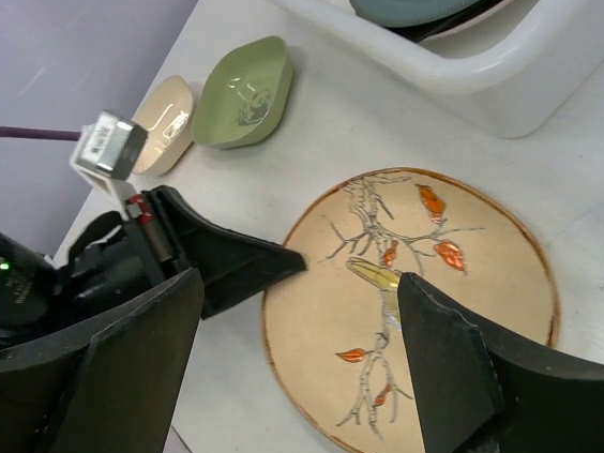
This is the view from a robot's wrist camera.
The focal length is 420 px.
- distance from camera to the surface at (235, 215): 483 mm
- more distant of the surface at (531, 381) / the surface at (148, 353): The surface at (148, 353)
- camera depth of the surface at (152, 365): 106 mm
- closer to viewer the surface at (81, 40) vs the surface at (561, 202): The surface at (561, 202)
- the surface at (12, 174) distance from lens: 710 mm
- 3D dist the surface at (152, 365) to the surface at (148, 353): 5 mm
